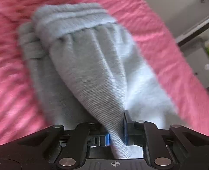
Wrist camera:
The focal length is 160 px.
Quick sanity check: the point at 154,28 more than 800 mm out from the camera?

no

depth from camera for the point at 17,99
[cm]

Approximately 14.2 cm.

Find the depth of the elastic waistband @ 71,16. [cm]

I'd say 16.2 cm.

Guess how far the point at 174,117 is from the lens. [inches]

Maybe 10.7 in.

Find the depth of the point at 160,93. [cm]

26.7 cm, roughly.

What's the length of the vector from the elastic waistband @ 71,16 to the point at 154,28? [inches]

Looks like 15.6 in.

